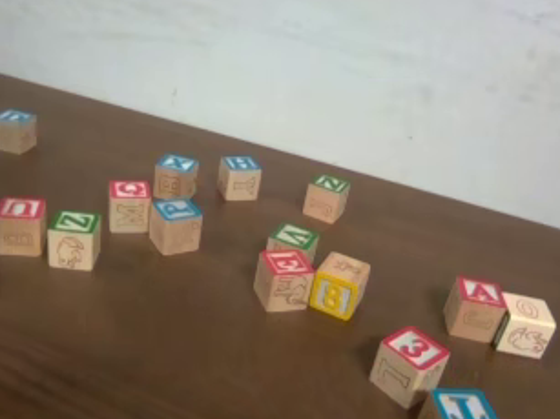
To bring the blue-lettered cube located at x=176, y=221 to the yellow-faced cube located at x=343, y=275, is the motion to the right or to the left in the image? right
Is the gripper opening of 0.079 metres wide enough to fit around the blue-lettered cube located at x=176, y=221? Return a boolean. true
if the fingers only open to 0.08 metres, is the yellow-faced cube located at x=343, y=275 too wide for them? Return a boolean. false
